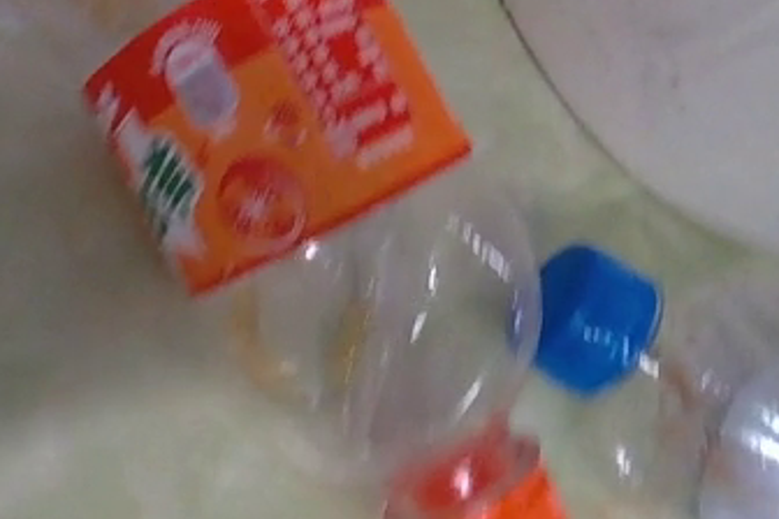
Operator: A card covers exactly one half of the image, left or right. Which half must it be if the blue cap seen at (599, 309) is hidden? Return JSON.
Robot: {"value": "right"}
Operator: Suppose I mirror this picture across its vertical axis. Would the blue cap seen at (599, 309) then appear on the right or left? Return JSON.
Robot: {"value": "left"}
